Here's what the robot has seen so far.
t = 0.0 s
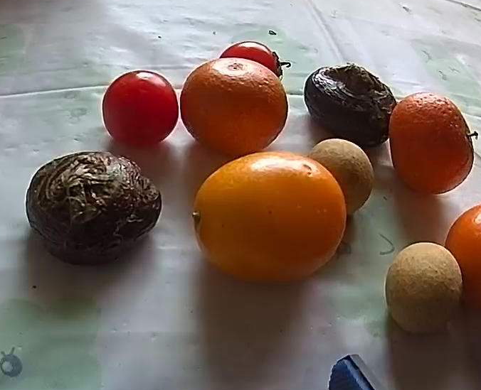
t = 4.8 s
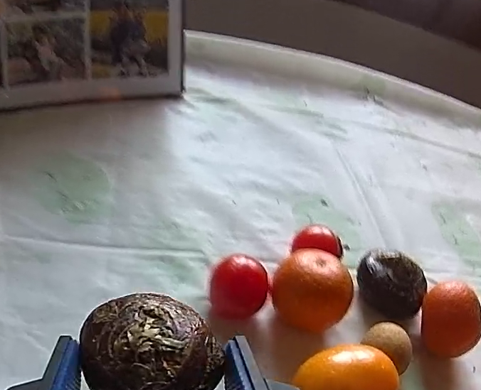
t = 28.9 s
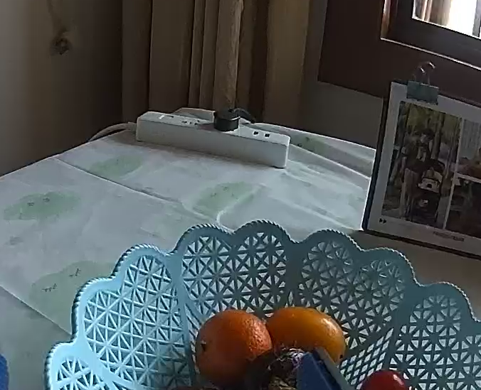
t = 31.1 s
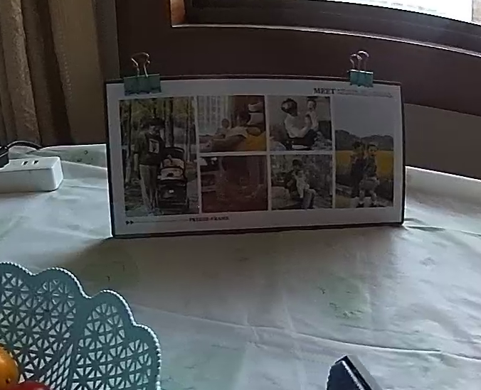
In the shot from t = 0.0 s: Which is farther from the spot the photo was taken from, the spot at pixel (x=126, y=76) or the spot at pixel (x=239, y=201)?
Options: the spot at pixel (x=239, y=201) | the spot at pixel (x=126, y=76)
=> the spot at pixel (x=126, y=76)
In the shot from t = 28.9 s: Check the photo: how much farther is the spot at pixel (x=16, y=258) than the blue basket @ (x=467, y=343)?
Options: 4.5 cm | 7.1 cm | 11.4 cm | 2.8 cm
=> 7.1 cm
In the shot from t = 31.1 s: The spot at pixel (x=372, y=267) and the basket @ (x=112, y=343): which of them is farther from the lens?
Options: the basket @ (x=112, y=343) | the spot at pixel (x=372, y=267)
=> the spot at pixel (x=372, y=267)
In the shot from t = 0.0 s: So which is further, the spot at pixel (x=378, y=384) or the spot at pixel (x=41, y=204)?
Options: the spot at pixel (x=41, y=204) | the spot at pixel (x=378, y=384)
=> the spot at pixel (x=41, y=204)
